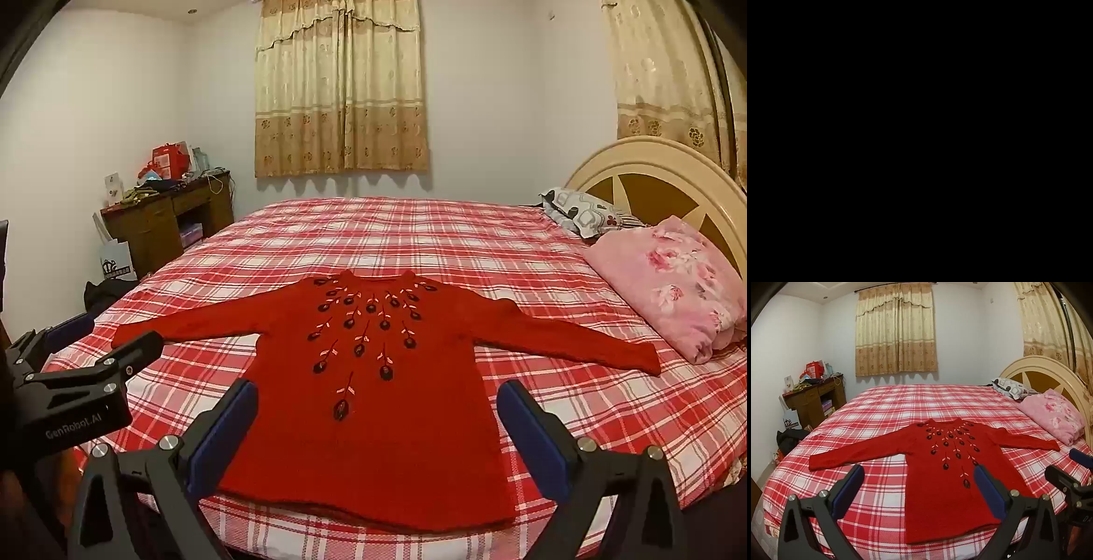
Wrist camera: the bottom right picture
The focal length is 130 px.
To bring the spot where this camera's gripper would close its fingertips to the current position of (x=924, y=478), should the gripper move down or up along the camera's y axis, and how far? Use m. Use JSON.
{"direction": "down", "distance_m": 0.106}

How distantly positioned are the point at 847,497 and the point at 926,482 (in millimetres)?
288

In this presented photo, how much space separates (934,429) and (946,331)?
7.196 ft

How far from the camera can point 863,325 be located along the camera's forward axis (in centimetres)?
169.9

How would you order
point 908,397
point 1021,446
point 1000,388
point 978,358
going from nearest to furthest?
point 1021,446 → point 908,397 → point 1000,388 → point 978,358

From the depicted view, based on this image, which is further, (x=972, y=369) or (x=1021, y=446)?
(x=972, y=369)

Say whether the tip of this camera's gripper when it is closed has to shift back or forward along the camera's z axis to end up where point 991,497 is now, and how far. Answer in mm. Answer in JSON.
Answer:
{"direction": "back", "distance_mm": 57}

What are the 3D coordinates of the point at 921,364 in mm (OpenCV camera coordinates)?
(42, -1125, 2117)

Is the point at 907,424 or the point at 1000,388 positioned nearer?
the point at 907,424

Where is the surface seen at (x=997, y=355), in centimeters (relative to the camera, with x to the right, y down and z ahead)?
(130.5, -120.6, 163.2)

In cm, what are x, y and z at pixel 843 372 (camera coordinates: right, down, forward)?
(-152.3, -111.2, 216.1)

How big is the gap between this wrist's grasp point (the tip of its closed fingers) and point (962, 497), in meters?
0.235

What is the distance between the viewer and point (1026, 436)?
0.492m

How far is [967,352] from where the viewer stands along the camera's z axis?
2020 mm

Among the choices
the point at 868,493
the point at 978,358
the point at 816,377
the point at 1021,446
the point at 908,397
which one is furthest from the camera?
the point at 978,358

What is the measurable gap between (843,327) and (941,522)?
3.063 m

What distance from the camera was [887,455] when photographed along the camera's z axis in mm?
441

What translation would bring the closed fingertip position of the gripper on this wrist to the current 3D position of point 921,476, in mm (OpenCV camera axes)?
(10, 103, 220)

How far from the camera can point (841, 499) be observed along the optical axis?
66 millimetres

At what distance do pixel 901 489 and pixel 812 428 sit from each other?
1.829 metres

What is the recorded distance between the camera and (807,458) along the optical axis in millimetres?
384

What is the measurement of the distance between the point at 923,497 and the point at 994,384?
63.30 inches

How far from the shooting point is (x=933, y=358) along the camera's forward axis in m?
2.061

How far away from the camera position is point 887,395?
1108mm

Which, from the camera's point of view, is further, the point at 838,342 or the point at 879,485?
the point at 838,342

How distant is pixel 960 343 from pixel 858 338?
1.882 metres

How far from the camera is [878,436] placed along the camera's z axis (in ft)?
1.780
